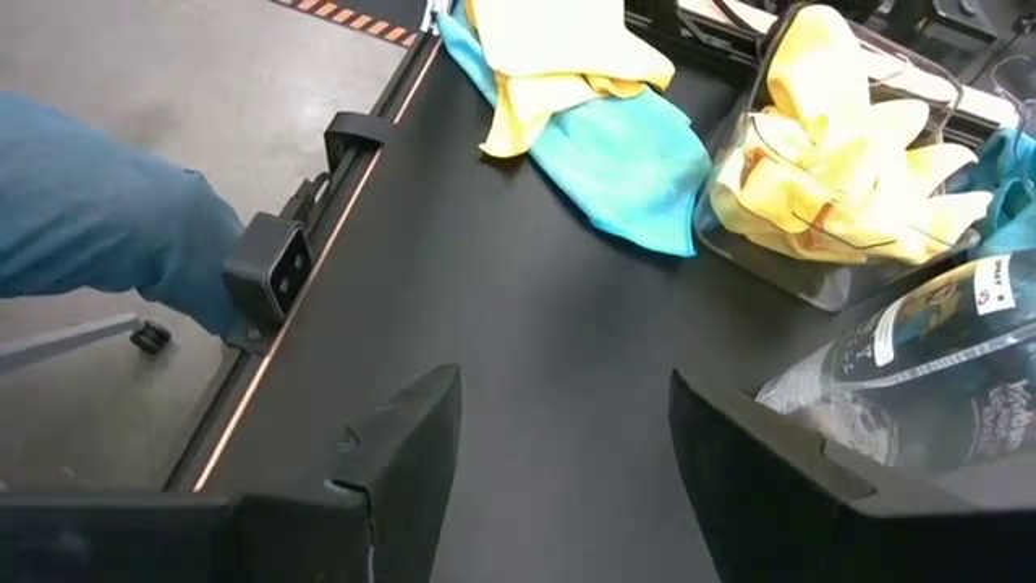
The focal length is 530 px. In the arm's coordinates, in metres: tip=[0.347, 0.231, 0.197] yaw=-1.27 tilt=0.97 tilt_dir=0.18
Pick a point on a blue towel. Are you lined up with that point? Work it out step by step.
Blue towel: pixel (620, 153)
Spot straight below the gripper: (476, 545)
Gap right in the picture: about 0.106 m
Gap up in the picture: about 0.307 m
Picture right, in the arm's axes = (cos(yaw), sin(yaw)) = (cos(-1.27), sin(-1.27)) = (0.296, -0.955)
Picture up, in the arm's axes = (-sin(yaw), cos(yaw)) = (0.955, 0.296)
Move = gap right * picture right + gap up * picture up = 0.106 * (0.296, -0.955) + 0.307 * (0.955, 0.296) = (0.325, -0.010) m
Goal = tip + move = (0.347, 0.231) + (0.325, -0.010) = (0.672, 0.221) m
Length of the move = sqrt(0.325^2 + (-0.010)^2) = 0.325 m
Lined up (within 0.02 m)? 0.325 >= 0.02, so no
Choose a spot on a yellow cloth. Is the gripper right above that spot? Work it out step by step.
Yellow cloth: pixel (567, 57)
Spot straight below the gripper: (476, 545)
Gap right in the picture: about 0.055 m
Gap up in the picture: about 0.382 m
Picture right, in the arm's axes = (cos(yaw), sin(yaw)) = (cos(-1.27), sin(-1.27)) = (0.296, -0.955)
Picture up, in the arm's axes = (-sin(yaw), cos(yaw)) = (0.955, 0.296)
Move = gap right * picture right + gap up * picture up = 0.055 * (0.296, -0.955) + 0.382 * (0.955, 0.296) = (0.381, 0.061) m
Goal = tip + move = (0.347, 0.231) + (0.381, 0.061) = (0.728, 0.292) m
Length of the move = sqrt(0.381^2 + 0.061^2) = 0.386 m
Lined up (within 0.02 m)? 0.386 >= 0.02, so no
